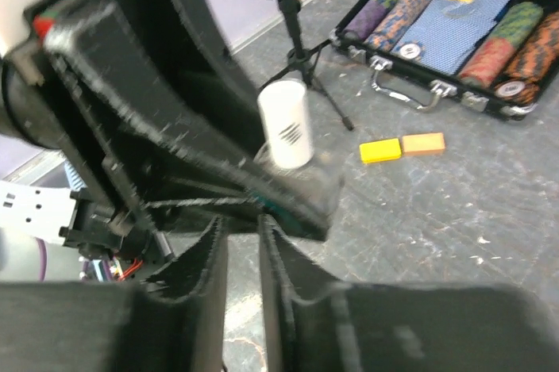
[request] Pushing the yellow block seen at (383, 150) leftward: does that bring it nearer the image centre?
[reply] yes
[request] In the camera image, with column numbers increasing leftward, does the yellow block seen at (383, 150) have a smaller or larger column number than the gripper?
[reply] smaller
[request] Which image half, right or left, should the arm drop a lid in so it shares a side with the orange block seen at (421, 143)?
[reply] right
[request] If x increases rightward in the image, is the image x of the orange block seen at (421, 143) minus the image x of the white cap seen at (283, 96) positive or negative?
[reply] positive
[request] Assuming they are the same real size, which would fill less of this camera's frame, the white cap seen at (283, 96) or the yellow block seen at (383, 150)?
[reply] the yellow block
